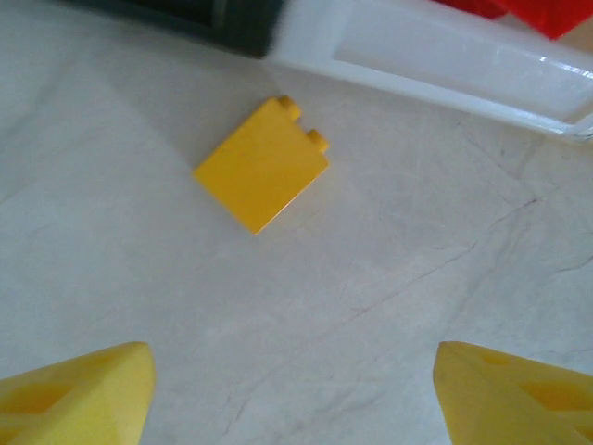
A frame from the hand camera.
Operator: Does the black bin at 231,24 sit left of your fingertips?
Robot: Yes
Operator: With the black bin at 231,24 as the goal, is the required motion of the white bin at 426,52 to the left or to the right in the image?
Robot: Left
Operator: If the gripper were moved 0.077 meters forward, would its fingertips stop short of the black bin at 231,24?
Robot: No
